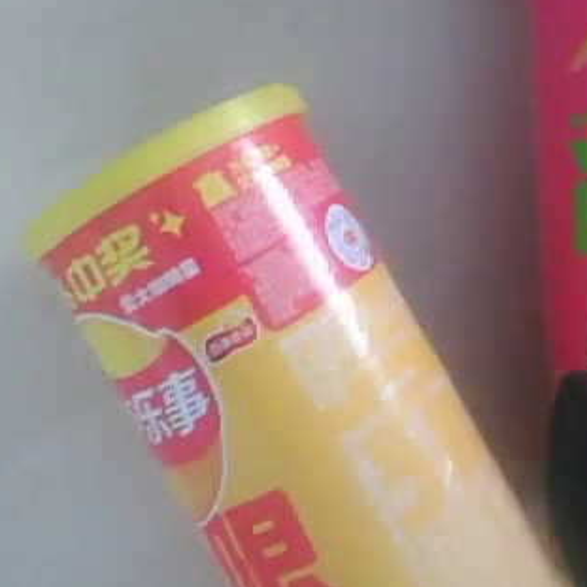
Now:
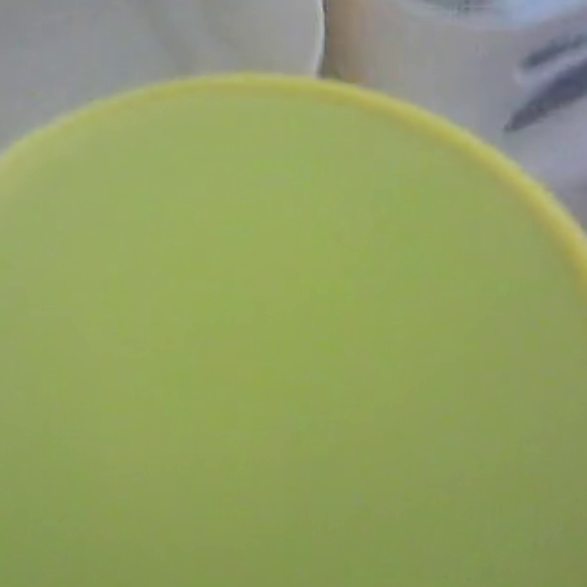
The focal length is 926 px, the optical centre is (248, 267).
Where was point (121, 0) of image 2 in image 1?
out of view
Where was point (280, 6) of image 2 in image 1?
out of view
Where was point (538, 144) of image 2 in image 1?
out of view
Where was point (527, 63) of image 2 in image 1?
out of view
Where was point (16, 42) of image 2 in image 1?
out of view
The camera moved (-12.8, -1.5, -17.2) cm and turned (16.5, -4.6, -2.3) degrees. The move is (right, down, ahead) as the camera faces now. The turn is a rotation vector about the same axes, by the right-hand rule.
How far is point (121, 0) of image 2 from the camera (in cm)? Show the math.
Match in image 1: out of view, so can't triangulate
Depth by eye ≈ 47.9 cm
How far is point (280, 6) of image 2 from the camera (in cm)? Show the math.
Match in image 1: out of view, so can't triangulate
Depth by eye ≈ 31.8 cm
